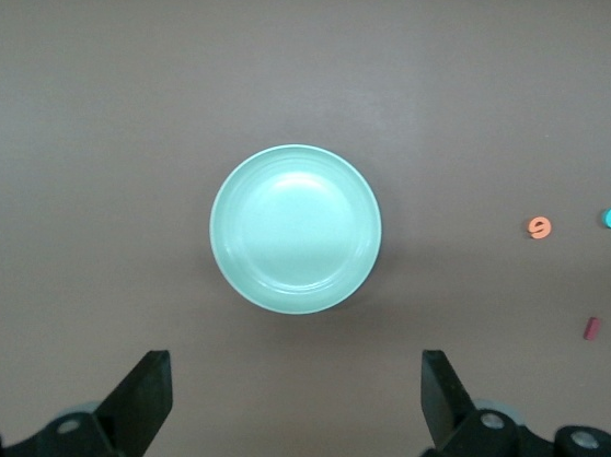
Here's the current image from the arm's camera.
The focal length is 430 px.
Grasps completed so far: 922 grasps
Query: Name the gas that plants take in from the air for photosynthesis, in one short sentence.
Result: Plants take in carbon dioxide for photosynthesis.
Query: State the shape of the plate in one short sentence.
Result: The plate is round.
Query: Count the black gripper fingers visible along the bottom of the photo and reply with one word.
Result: Two
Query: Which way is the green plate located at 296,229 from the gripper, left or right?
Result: left
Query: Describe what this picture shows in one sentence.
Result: A pale mint-green round plate sits on a plain grey-brown surface, with a few small colourful items to the right and black gripper fingers at the bottom.
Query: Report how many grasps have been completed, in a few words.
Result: 922 grasps
